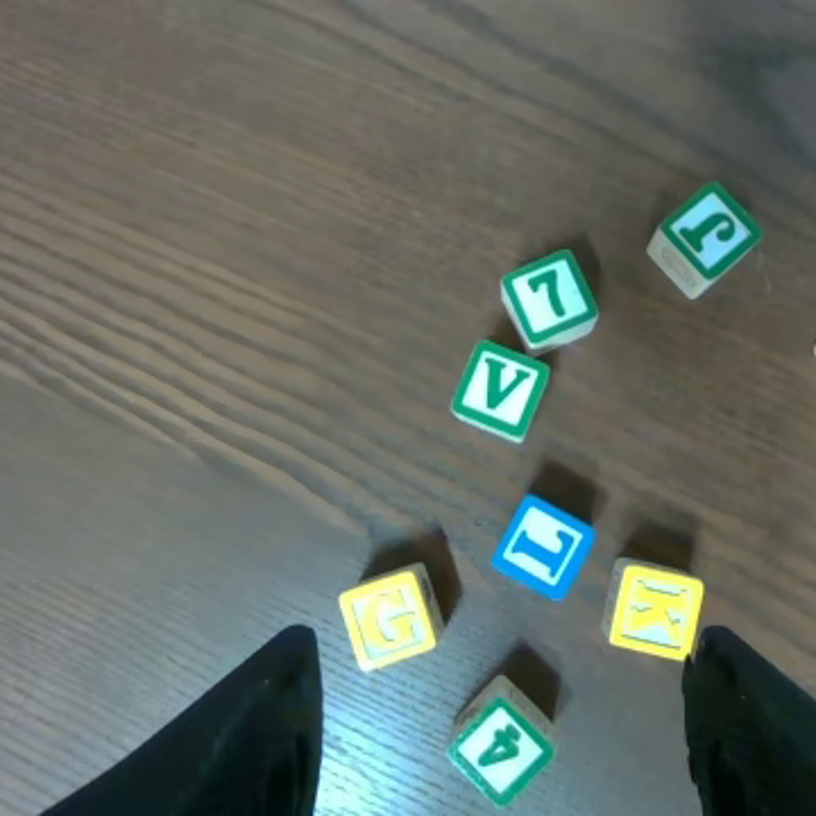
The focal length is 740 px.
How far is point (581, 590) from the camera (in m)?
0.300
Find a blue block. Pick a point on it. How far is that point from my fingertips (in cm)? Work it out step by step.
Where the fingertips would meet: at (490, 669), depth ≈ 9.5 cm
Blue block: at (545, 545), depth ≈ 27.2 cm
Ahead = object depth - fingertip depth = 27.2 - 9.5 = 17.7 cm
Right of the fingertips ≈ 1.9 cm
Down from the fingertips ≈ 1.6 cm
Straight-line distance = √(ahead² + right² + down²) = √(17.7² + 1.9² + 1.6²) = 17.9 cm
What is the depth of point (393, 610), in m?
0.272
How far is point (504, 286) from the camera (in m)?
0.284
